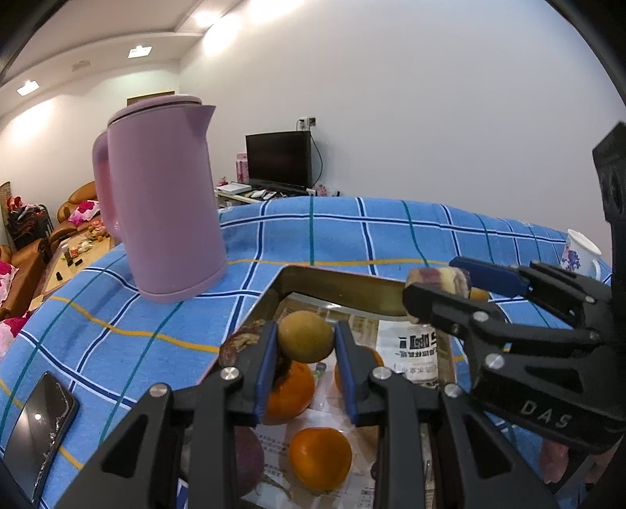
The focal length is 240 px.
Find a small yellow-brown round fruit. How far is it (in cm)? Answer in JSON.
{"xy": [305, 336], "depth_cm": 10.7}
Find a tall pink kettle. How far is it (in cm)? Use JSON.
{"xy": [151, 157], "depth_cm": 17.8}
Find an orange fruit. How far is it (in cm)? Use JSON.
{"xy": [320, 453], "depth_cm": 9.4}
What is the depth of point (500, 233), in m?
0.33
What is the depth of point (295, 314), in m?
0.12
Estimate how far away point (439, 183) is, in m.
1.18
